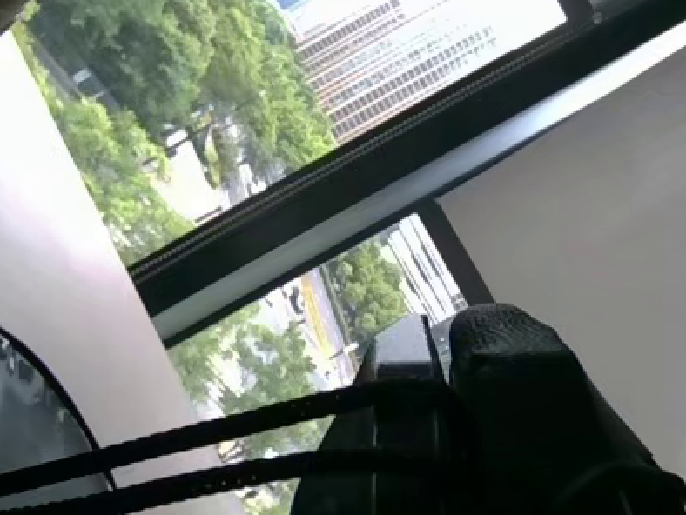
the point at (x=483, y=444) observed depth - 0.063 m
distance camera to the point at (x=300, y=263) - 0.828 m
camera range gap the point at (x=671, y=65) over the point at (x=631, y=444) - 0.644 m
